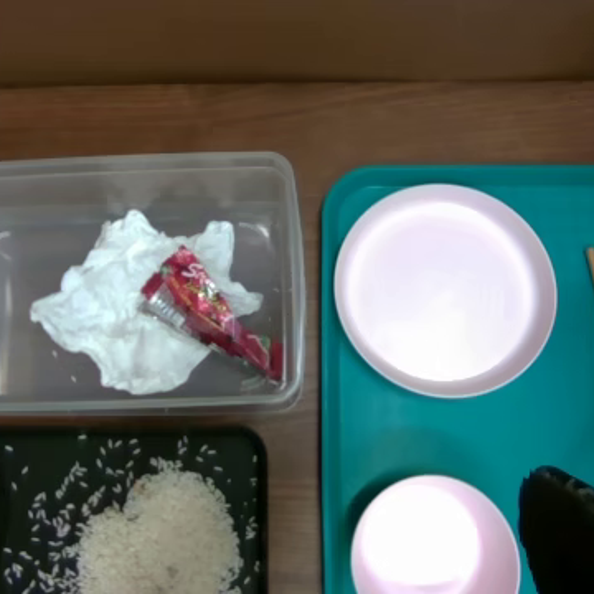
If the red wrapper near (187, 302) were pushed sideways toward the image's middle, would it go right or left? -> Right.
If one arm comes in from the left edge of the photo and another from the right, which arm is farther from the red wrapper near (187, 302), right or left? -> Right.
